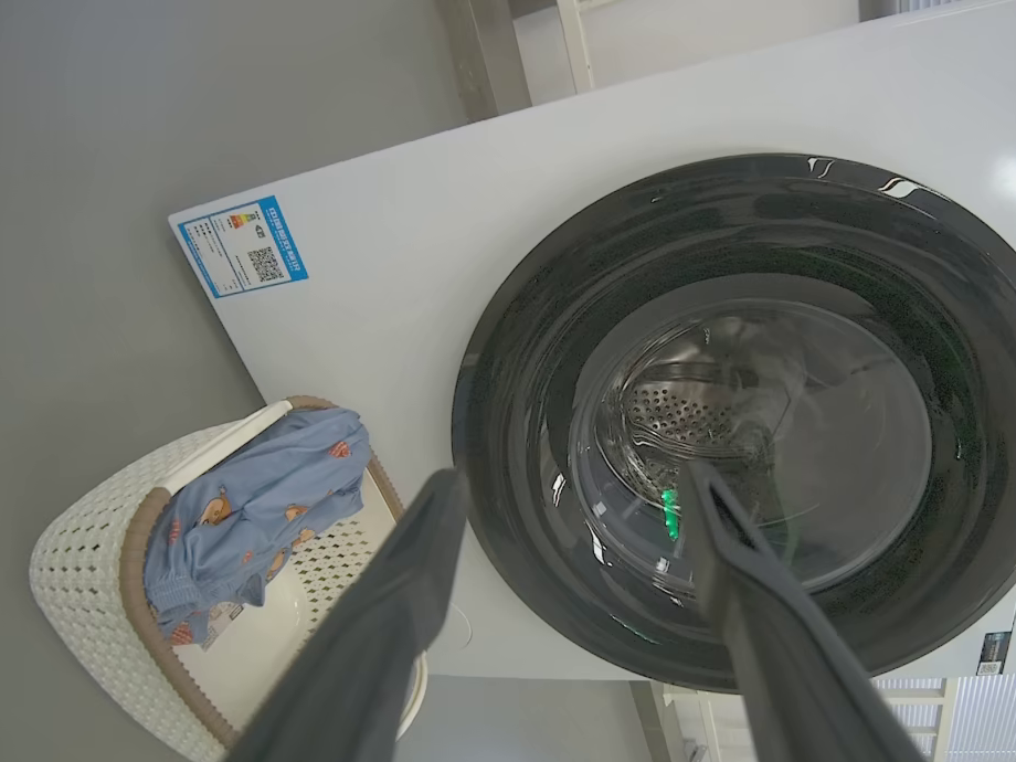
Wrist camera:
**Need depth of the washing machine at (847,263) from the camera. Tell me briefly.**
36.1 cm.

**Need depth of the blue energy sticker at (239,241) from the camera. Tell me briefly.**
43.4 cm.

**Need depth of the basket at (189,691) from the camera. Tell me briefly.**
29.9 cm.

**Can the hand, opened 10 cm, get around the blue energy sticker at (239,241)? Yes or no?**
yes

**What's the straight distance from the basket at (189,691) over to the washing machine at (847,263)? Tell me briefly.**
~47.5 cm

